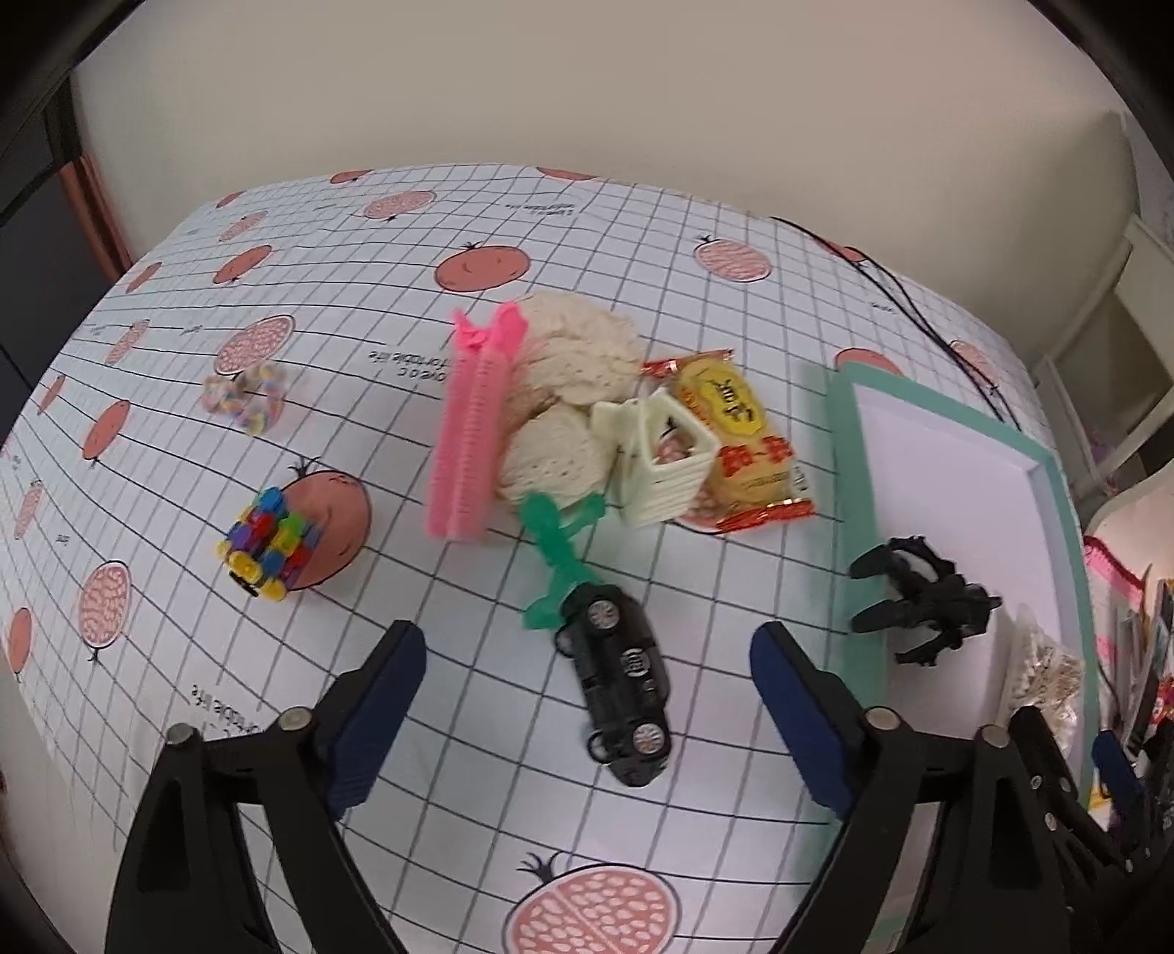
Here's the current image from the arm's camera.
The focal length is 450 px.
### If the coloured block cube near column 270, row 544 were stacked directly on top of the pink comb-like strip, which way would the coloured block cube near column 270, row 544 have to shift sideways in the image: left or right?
Right

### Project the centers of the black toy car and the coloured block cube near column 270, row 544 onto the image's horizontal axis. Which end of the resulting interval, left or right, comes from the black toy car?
Right

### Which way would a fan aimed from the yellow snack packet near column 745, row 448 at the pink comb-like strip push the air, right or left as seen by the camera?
Left

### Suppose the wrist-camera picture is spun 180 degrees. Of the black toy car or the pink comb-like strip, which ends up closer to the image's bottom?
The pink comb-like strip

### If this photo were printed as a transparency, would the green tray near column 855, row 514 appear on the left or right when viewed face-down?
Left

